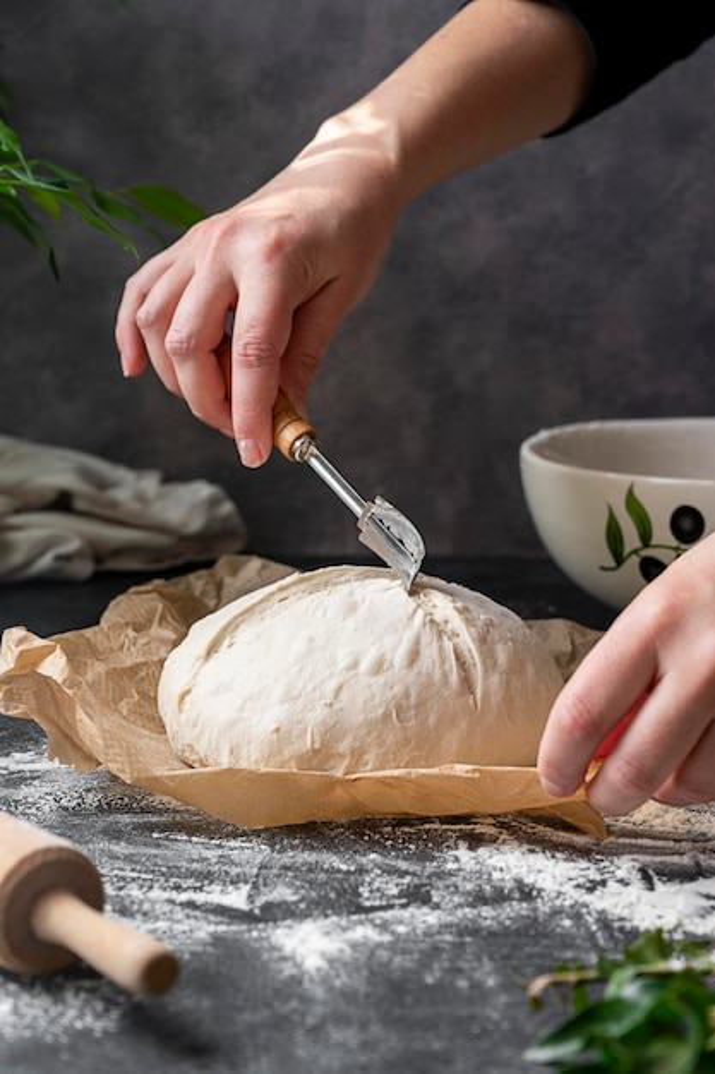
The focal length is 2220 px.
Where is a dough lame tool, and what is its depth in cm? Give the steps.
Location: (367, 513)
Edges: (218, 349), (419, 568)
Size in the image = √((419 − 218)² + (568 − 349)²) = 297 px
Physical size ≈ 16.0 cm
Distance from the camera = focal length × physical size ÷ size in the image = 2220 × 16.0 ÷ 297 = 119.6 cm
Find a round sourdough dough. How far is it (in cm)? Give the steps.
Location: (357, 676)
Edges: (162, 683), (559, 676)
Size in the image = √((559 − 162)² + (683 − 676)²) = 397 px
Physical size ≈ 20.7 cm
Distance from the camera = focal length × physical size ÷ size in the image = 2220 × 20.7 ÷ 397 = 115.8 cm
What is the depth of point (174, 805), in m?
1.14
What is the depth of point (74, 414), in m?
1.73
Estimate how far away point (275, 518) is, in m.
1.75
